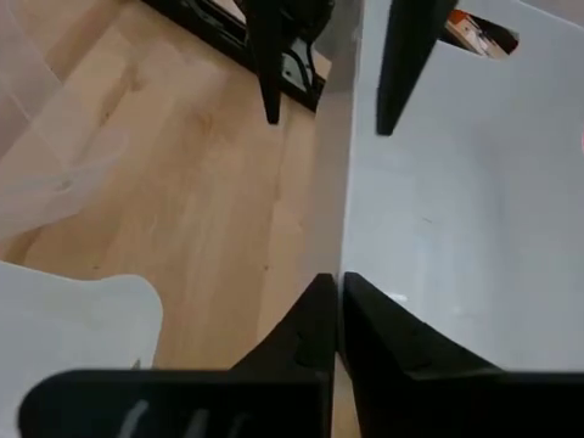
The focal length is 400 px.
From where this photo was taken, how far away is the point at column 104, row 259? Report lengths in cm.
Depth: 30.0 cm.
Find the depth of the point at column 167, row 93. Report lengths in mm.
It's 436 mm away.
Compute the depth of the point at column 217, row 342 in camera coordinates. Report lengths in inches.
It's roughly 12.6 in from the lens.
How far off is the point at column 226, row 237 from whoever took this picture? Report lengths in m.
Approximately 0.380 m.
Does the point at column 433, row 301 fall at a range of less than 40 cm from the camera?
Yes
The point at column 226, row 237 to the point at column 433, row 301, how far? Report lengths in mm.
Close to 220 mm.
